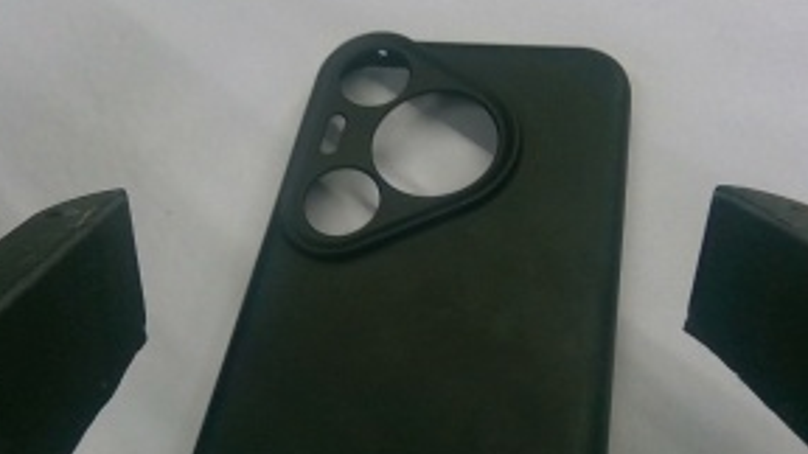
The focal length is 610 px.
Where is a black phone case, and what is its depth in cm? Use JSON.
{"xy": [405, 435], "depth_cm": 11.1}
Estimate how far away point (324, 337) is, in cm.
12.3
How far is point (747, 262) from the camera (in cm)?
8.0
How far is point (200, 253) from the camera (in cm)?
15.1
